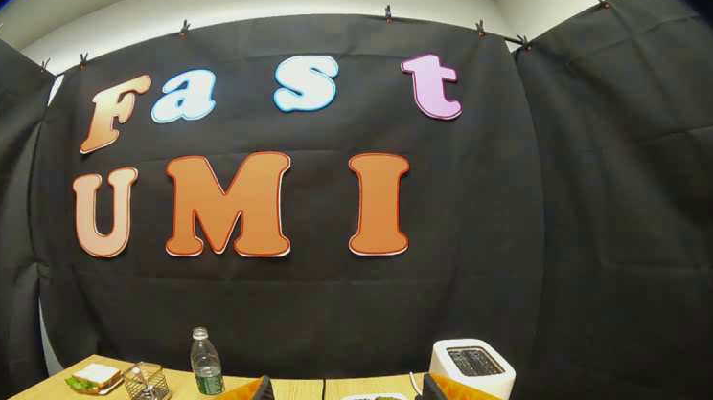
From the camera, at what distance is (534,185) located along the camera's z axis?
0.904 m

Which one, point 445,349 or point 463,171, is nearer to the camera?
point 445,349

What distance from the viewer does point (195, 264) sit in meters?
0.764

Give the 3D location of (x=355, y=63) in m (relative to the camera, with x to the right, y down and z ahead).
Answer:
(0.001, -0.526, 0.940)

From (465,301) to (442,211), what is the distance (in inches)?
12.39

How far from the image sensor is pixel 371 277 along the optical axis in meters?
0.810

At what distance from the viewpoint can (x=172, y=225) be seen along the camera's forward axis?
2.550 feet

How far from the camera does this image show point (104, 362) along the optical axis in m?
0.592

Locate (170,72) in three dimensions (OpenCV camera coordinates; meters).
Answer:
(-0.637, -0.549, 0.850)

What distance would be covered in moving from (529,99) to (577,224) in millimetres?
573

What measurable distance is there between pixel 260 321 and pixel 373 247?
395mm

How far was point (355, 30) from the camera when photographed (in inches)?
38.47

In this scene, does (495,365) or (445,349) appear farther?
(445,349)

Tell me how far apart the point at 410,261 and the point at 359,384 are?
0.406 metres

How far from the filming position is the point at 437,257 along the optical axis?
838mm

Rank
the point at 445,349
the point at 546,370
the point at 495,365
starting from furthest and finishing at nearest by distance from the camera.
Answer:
the point at 546,370, the point at 445,349, the point at 495,365

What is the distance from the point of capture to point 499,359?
455mm

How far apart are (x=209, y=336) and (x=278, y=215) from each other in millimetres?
454

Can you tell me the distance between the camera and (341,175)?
0.854 m

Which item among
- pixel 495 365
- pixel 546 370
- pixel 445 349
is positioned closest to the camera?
pixel 495 365

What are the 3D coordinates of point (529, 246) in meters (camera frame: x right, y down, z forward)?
(0.560, 0.148, 0.866)

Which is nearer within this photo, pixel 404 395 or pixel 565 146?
pixel 404 395

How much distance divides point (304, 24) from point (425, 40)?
0.448m
